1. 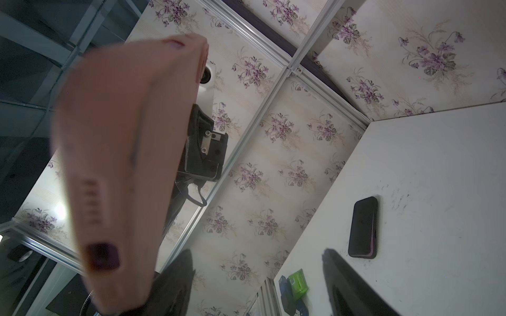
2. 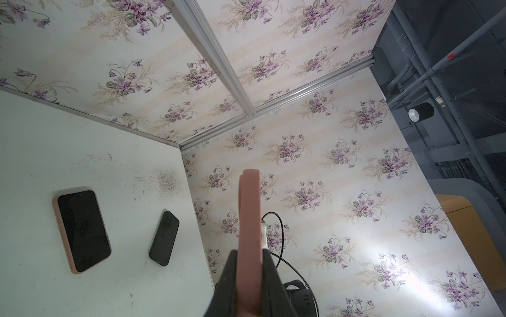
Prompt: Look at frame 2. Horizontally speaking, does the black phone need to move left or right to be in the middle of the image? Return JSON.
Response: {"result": "right"}

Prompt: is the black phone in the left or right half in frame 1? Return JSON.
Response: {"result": "right"}

